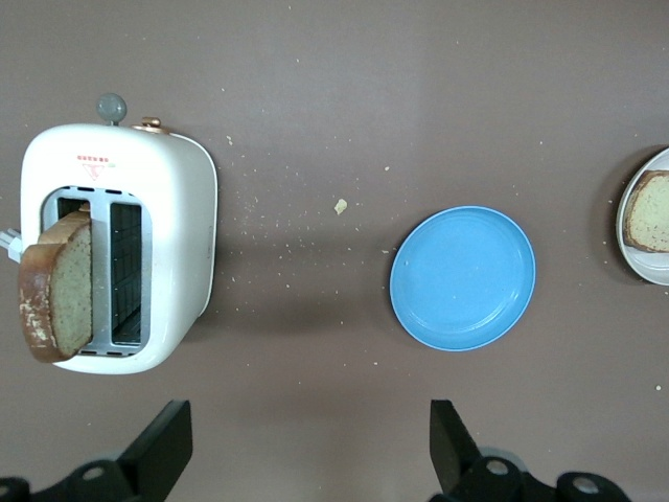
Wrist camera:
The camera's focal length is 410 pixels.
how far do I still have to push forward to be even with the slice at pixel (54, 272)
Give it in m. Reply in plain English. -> Depth-wise, along the approach, the slice at pixel (54, 272) lies in front of the fingers by 0.126 metres.
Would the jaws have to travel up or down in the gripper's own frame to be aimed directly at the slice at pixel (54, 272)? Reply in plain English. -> To aim directly at the slice at pixel (54, 272), the end effector must shift, in its own frame, up.
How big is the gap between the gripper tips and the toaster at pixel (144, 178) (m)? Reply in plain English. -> Distance from the fingertips to the toaster at pixel (144, 178): 0.259 metres.
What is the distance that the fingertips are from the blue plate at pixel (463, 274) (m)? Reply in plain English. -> Measured at the fingertips, my distance to the blue plate at pixel (463, 274) is 0.426 metres.
